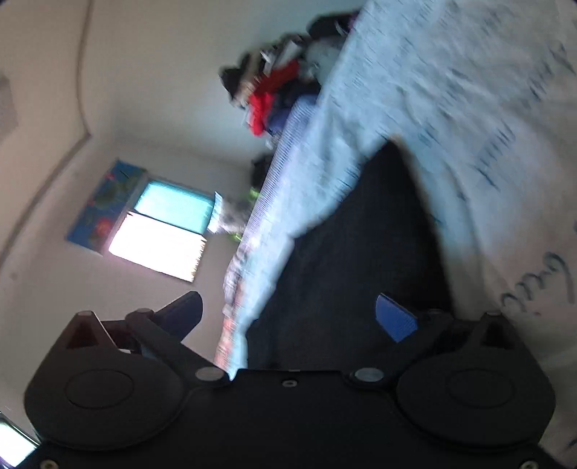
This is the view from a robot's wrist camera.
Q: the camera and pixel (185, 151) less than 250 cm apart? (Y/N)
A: N
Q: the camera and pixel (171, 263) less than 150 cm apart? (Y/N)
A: N
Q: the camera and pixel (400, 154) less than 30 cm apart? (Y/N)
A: Y
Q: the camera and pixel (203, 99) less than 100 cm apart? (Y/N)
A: N
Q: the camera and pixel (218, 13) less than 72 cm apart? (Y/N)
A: N
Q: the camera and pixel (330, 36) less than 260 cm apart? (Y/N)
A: Y
